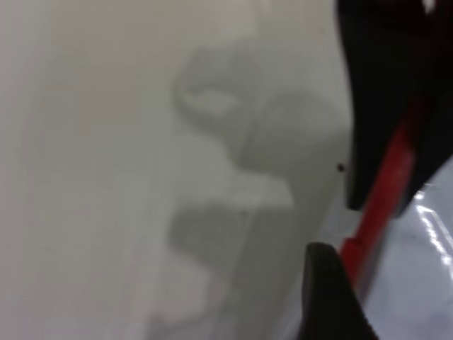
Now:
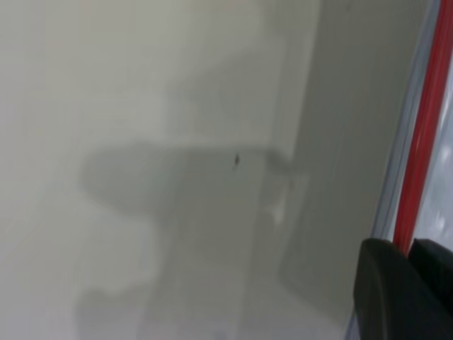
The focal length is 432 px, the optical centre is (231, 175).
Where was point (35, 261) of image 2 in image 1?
out of view
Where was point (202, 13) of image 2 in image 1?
[121, 255]
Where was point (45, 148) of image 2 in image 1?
out of view
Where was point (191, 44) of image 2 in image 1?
[118, 284]
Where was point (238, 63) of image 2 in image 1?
[162, 288]
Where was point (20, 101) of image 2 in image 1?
out of view
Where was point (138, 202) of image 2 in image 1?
out of view
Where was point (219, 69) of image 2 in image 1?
[146, 298]
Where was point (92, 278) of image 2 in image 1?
out of view
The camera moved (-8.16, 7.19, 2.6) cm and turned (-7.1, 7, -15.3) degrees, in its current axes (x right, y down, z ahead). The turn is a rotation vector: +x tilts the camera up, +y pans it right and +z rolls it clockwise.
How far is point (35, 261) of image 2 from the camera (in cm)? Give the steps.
Same point in image 1: out of view, so can't triangulate
Estimated depth ≈ 20.0 cm
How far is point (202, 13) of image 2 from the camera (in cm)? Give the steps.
Same point in image 1: (121, 255)
Lens distortion: small
Corrected for the turn = (121, 255) rotated by (7.1, -7, 15.3) degrees = (54, 164)
Parallax in y = 164 - 13 = 151 px
Pixels from centre = 164 - 175 = -11 px
Depth = (focal length × move down - pixels from centre × move ahead) / parallax = (432 × 7.19 - (-11) × 2.6) / 151 = (3106.08 - (-28.6)) / 151 = 3134.68 / 151 = 20.8 cm
